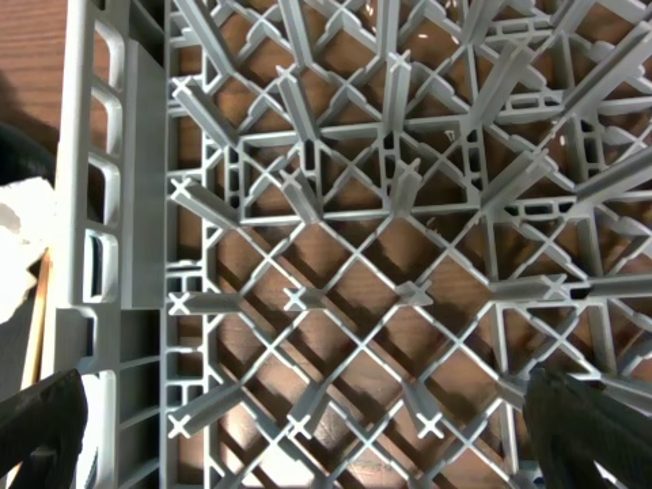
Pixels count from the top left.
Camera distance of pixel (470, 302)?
It's about 27.2 cm away.
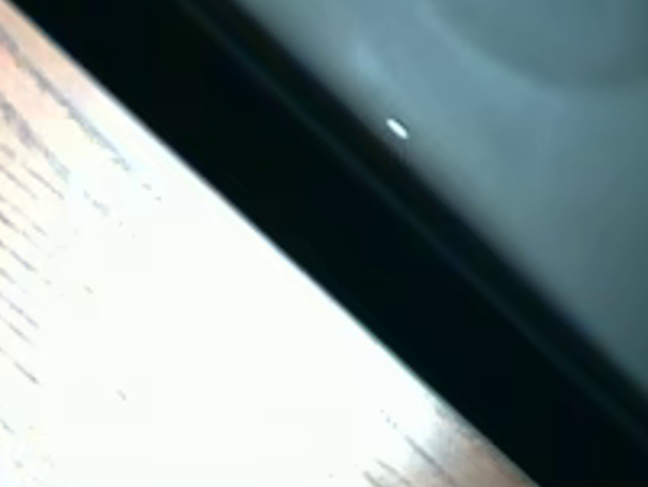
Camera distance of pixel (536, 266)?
It's about 25.2 cm away.
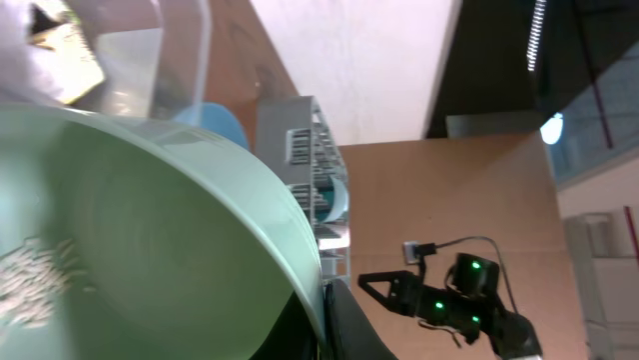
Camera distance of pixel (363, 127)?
It's about 108.8 cm away.
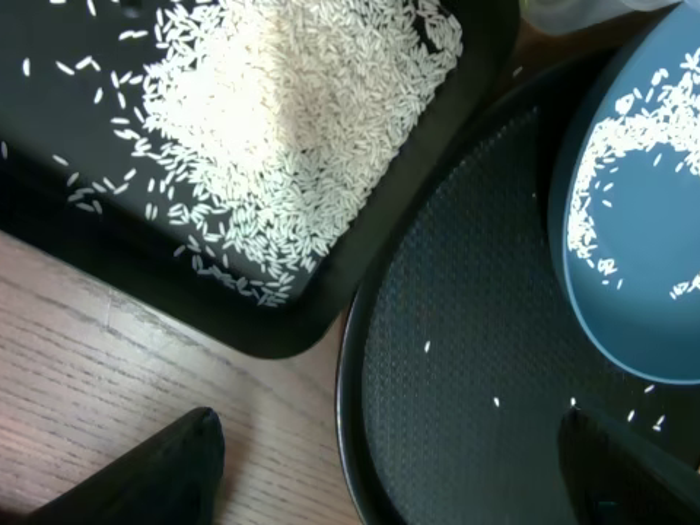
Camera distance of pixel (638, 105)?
It's about 22.2 cm away.
